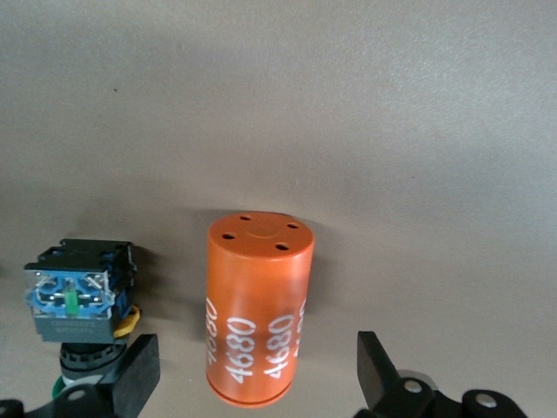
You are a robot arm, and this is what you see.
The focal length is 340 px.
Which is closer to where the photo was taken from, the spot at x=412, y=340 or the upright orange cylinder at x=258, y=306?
the upright orange cylinder at x=258, y=306
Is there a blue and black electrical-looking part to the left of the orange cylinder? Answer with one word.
Yes
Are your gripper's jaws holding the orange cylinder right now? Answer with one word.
No
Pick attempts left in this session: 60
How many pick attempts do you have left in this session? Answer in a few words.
60 pick attempts
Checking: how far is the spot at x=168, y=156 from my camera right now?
about 15.0 cm
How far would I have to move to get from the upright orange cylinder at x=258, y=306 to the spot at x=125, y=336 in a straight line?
about 8.0 cm
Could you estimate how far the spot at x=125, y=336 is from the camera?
about 16.6 cm
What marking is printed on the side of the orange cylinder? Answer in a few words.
4680 in white, repeated
